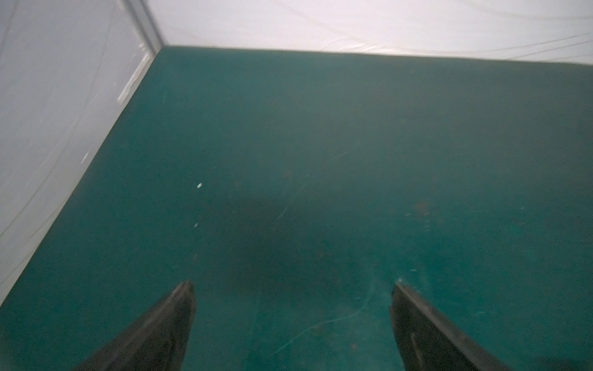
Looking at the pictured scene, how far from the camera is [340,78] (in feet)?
1.15

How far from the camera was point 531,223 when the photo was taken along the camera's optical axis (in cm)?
22.8

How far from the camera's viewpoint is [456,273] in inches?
8.17

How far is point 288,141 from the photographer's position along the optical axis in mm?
281

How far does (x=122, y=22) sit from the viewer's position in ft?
1.15

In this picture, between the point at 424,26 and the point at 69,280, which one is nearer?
the point at 69,280

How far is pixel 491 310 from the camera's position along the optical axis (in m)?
0.20

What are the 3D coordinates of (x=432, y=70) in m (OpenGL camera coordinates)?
(0.243, 0.181, -0.362)

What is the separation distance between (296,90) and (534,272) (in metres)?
0.35

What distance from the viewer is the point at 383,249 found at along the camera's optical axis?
21.5cm

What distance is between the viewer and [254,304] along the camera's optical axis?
0.19 meters

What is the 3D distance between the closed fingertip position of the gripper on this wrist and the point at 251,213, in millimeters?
144

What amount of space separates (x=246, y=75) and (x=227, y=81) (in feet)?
0.11

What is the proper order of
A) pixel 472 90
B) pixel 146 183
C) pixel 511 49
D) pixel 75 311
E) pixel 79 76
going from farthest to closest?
pixel 511 49 → pixel 472 90 → pixel 79 76 → pixel 146 183 → pixel 75 311

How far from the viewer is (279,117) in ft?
0.99

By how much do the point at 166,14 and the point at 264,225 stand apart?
1.322ft

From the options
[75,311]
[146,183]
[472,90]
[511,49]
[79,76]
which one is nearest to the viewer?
[75,311]

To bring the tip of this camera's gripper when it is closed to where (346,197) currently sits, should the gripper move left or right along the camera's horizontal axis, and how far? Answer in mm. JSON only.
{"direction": "right", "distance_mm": 61}

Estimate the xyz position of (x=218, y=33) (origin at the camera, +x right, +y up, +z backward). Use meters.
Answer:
(-0.140, 0.255, -0.382)

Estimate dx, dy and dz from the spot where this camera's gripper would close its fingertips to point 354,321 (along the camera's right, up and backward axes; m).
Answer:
(0.055, -0.069, -0.093)

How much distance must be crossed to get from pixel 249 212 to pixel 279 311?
9.6cm

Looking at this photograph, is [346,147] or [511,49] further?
[511,49]

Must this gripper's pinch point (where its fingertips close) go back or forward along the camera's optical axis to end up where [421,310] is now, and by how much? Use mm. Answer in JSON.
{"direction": "back", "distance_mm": 21}

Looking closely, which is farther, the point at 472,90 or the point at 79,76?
the point at 472,90

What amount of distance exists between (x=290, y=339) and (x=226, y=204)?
13.9cm

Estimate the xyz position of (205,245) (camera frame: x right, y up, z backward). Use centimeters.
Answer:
(-9.2, -6.3, -21.4)

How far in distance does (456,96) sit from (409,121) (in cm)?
10.6
